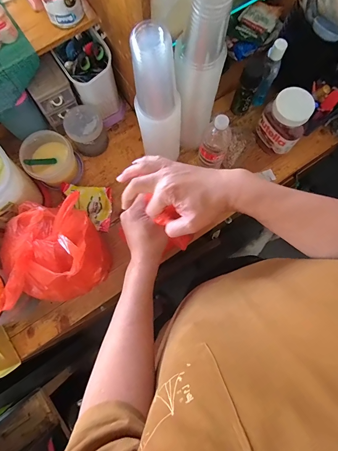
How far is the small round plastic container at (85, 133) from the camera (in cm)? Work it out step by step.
Opposite edges: (74, 106), (97, 156)
Actual size ≈ 13.7 cm
Size in the image = sqrt((97 - 74)^2 + (156 - 106)^2) = 55 px
Focal length ≈ 270 px
Distance from the camera = focal length * actual size / size in the image = 270 * 13.7 / 55 = 67.3 cm
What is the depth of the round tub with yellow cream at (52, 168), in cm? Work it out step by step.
Opposite edges: (19, 158), (77, 158)
Actual size ≈ 14.4 cm
Size in the image = 77 - 19 = 58 px
Distance from the camera = focal length * actual size / size in the image = 270 * 14.4 / 58 = 67.0 cm
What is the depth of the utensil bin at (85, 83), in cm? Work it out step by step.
Opposite edges: (72, 37), (123, 119)
Actual size ≈ 23.8 cm
Size in the image = sqrt((123 - 72)^2 + (119 - 37)^2) = 97 px
Distance from the camera = focal length * actual size / size in the image = 270 * 23.8 / 97 = 66.2 cm
